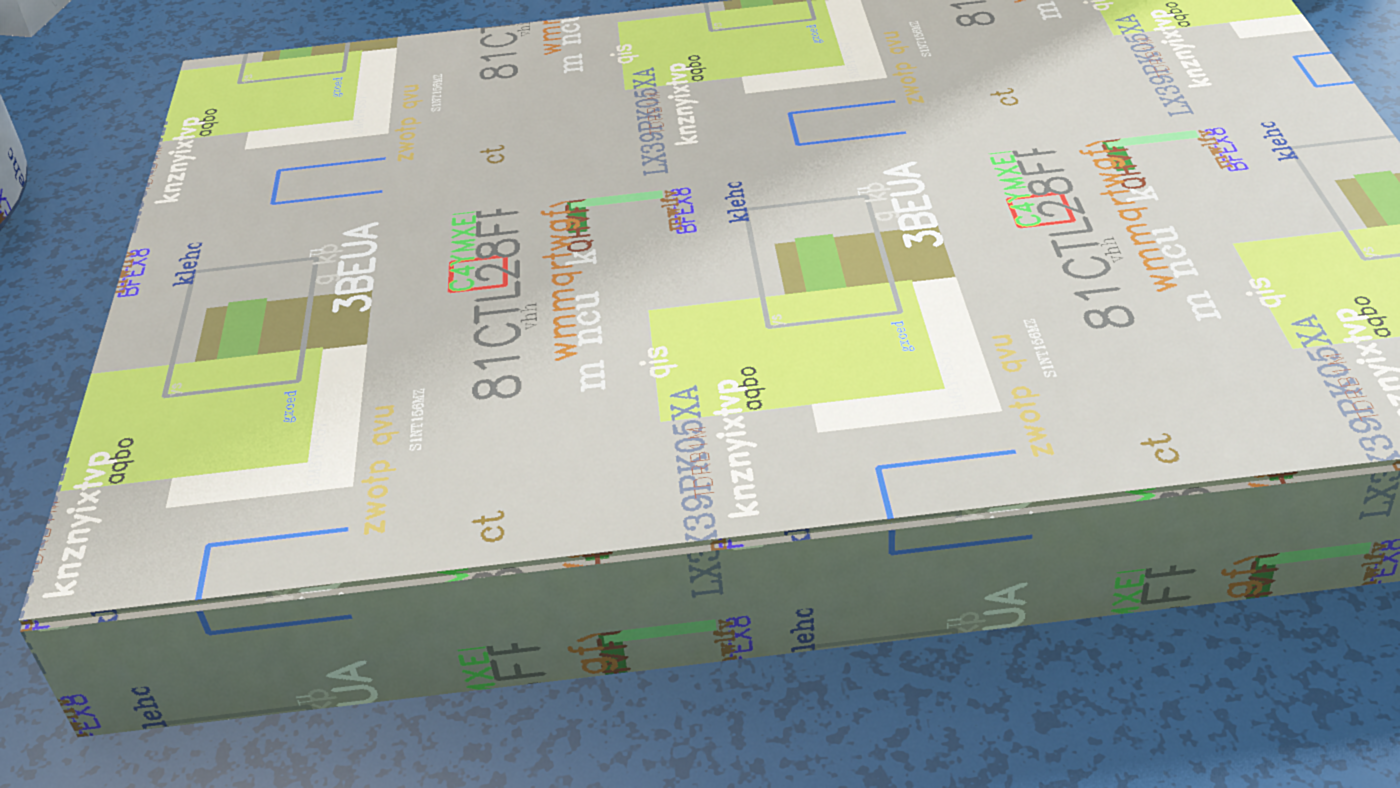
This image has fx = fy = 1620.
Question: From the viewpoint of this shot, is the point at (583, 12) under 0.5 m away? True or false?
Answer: True

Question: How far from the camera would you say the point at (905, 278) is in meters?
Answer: Approx. 0.235 m

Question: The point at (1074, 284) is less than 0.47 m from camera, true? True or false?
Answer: True

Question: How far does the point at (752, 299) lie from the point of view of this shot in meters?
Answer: Approx. 0.234 m

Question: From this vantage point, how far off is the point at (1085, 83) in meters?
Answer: Approx. 0.271 m

